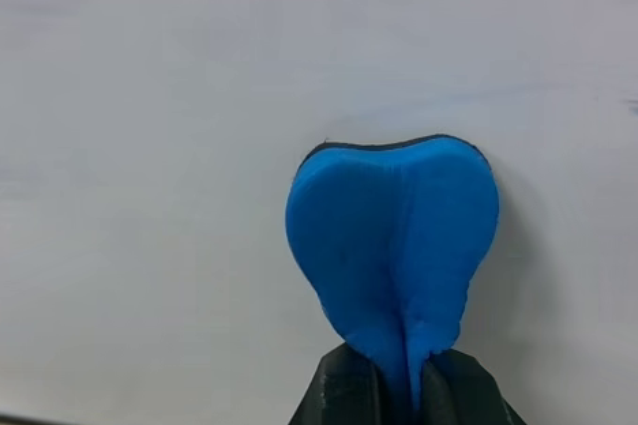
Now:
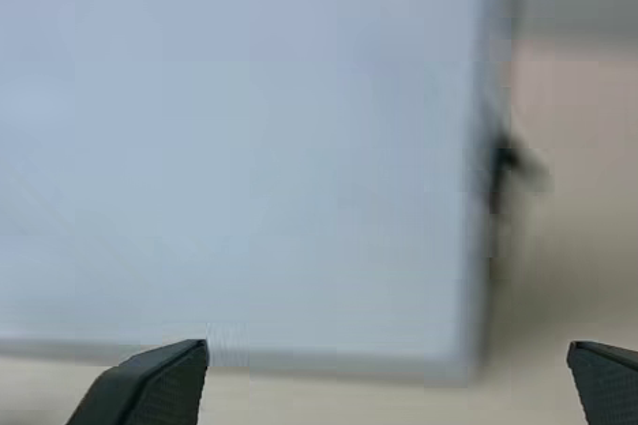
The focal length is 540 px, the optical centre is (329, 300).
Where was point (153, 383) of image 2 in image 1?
on the gripper
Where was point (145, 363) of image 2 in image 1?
on the gripper
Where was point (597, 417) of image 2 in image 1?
on the gripper
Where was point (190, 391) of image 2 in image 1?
on the gripper
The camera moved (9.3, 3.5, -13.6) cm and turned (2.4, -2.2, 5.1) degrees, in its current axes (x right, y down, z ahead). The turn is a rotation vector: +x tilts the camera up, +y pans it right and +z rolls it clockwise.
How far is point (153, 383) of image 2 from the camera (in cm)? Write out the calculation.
Same point in image 1: it moves with the camera, so can't triangulate
Depth ≈ 7.4 cm
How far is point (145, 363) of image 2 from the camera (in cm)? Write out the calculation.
Same point in image 1: it moves with the camera, so can't triangulate
Depth ≈ 8.2 cm
